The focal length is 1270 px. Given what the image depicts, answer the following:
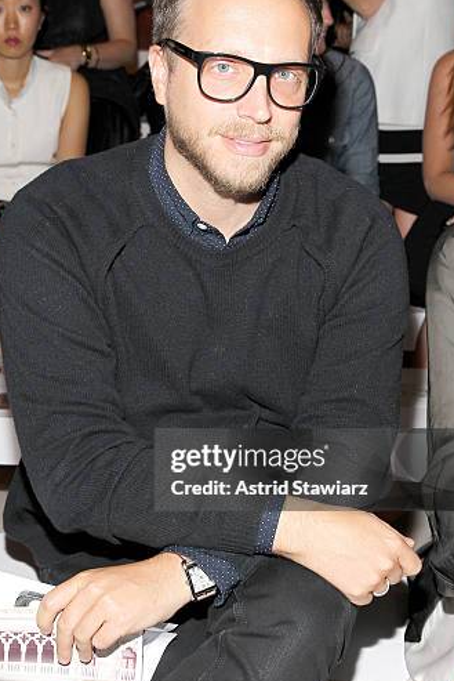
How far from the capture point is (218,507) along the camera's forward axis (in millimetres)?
1539

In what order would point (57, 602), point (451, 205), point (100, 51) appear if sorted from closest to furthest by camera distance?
1. point (57, 602)
2. point (451, 205)
3. point (100, 51)

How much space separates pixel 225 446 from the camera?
1703 mm

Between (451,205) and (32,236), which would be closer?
(32,236)

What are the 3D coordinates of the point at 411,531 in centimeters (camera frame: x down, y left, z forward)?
(35, -34, 237)

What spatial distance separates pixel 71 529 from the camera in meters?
1.62

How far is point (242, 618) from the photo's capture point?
4.80 feet

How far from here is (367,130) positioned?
3.00m

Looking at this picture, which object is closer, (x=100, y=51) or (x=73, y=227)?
(x=73, y=227)

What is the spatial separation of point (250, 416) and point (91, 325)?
0.27 metres

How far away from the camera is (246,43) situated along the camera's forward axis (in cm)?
157

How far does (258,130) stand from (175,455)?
1.39ft

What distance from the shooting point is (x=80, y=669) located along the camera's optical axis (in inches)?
58.9

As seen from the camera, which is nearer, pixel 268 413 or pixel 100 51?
pixel 268 413

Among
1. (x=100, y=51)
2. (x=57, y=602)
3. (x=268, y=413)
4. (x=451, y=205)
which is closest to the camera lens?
(x=57, y=602)

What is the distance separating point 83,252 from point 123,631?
19.3 inches

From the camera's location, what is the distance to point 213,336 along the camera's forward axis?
1.69m

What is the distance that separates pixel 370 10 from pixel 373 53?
109mm

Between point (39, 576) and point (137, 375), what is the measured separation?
473 millimetres

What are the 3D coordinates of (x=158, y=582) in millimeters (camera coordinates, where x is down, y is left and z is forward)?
(286, 82, 1510)

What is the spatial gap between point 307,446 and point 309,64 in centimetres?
50

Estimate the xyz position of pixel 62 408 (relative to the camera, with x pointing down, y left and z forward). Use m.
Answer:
(0.08, 0.21, 1.60)

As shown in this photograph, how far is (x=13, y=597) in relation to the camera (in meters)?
1.53
